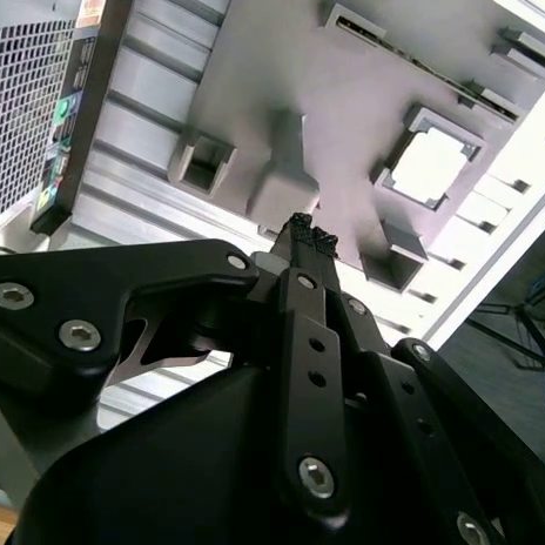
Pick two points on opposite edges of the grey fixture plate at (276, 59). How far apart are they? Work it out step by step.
Real span ~ 21.6 cm
Opposite edges: (217, 42), (490, 163)
Span in pixels = sqrt((490 - 217)**2 + (163 - 42)**2) = 299 px
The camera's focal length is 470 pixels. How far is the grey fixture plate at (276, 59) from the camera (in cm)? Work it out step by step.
Depth = focal length * real span / span in pixels = 470 * 21.6 / 299 = 34.0 cm
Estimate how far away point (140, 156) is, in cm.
36.1
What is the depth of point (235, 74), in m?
0.322
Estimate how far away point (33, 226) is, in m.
0.335
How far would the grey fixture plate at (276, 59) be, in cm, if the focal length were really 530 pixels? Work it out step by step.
Depth = focal length * real span / span in pixels = 530 * 21.6 / 299 = 38.3 cm
